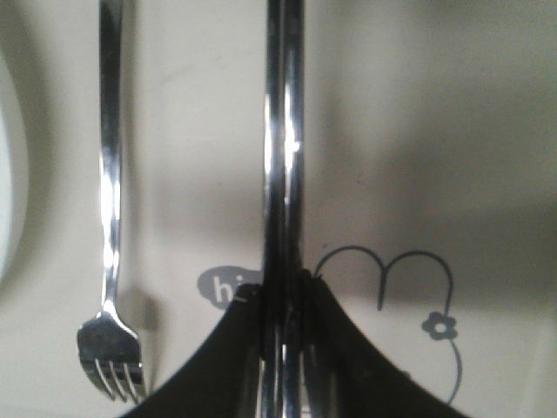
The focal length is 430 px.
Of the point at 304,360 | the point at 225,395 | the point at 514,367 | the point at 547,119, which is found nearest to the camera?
the point at 225,395

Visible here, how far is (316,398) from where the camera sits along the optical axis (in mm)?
91

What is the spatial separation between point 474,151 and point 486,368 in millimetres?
78

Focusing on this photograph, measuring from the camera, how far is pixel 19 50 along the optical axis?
142 millimetres

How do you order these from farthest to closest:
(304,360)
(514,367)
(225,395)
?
(514,367), (304,360), (225,395)

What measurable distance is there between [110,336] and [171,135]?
0.074 m

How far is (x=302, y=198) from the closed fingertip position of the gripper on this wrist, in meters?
0.036

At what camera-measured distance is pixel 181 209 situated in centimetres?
15.1

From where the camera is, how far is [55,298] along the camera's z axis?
167 millimetres

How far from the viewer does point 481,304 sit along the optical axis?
0.147 meters

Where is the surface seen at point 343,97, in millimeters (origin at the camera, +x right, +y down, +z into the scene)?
(21, -32, 134)

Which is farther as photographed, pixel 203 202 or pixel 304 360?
pixel 203 202

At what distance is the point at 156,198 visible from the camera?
151 mm

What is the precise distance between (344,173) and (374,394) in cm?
8.5

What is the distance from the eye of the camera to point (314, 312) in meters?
0.095

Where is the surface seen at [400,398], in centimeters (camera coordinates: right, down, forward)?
(1.9, 3.0, 6.4)

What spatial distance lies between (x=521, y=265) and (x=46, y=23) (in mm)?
173

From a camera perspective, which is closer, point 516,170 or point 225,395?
point 225,395

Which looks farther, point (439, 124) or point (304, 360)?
point (439, 124)

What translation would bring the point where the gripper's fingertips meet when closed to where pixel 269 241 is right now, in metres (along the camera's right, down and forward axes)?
(-0.005, -0.020, 0.007)

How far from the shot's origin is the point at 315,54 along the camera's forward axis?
0.132m

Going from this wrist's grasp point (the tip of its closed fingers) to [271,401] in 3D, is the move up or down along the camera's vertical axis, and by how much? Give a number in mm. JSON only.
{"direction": "down", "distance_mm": 22}

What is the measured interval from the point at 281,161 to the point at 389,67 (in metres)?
0.043

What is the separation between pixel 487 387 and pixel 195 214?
0.398 ft

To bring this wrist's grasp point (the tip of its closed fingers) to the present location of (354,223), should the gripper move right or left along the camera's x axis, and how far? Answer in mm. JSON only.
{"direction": "right", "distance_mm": 24}

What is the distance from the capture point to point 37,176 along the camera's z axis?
153mm

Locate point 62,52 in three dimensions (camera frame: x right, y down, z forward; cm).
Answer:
(-6.9, -4.7, 14.0)
